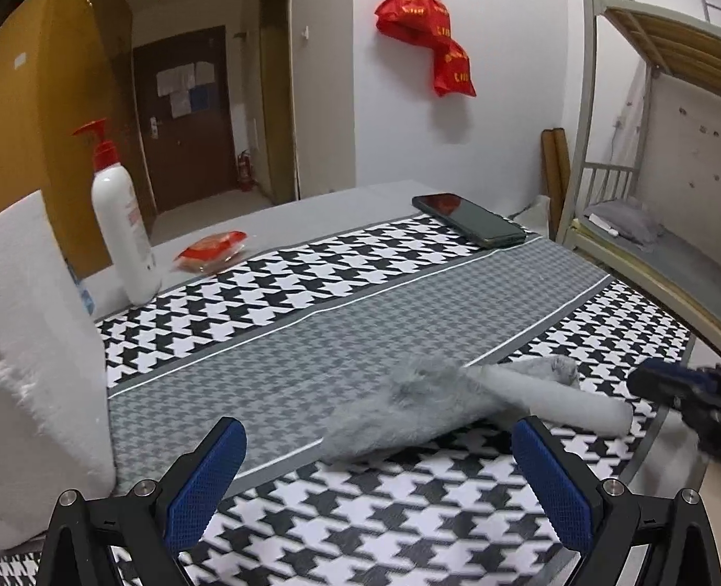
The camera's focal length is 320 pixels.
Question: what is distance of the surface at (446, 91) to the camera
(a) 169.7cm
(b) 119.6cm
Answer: b

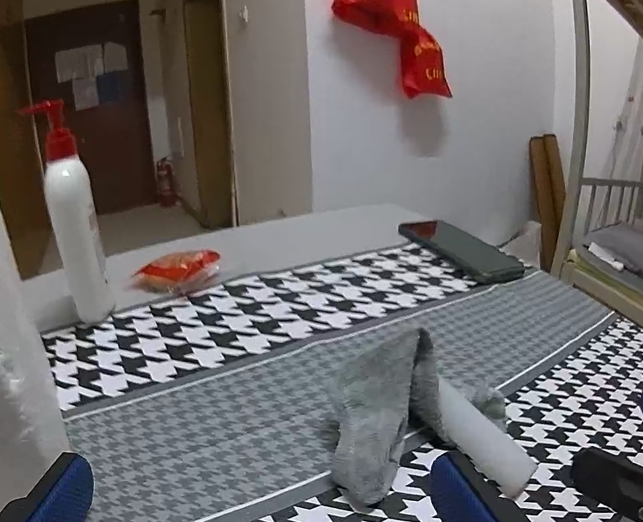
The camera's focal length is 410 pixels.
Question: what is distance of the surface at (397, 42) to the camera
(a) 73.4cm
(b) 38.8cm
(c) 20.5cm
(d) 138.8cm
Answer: d

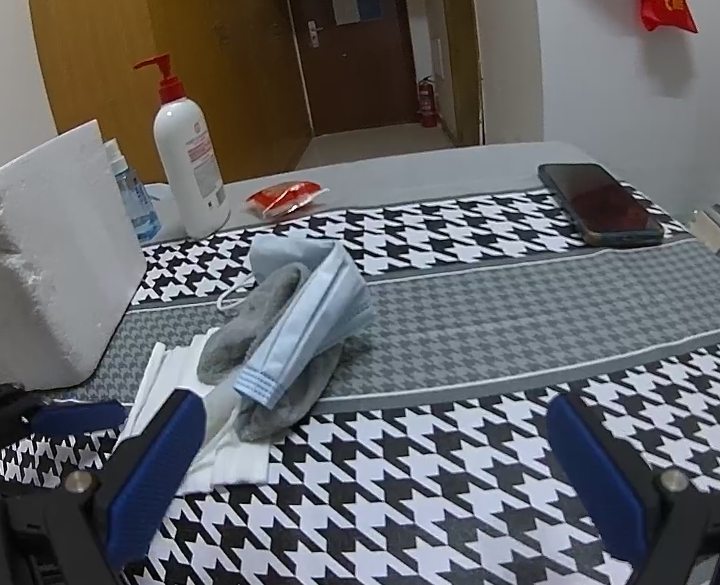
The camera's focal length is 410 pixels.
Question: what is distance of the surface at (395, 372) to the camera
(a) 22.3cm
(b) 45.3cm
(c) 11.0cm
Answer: a

